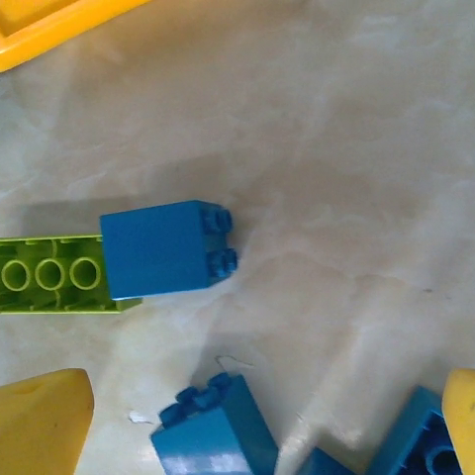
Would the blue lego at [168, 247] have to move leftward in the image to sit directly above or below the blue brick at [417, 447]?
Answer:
no
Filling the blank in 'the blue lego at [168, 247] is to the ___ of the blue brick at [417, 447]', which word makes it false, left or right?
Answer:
right
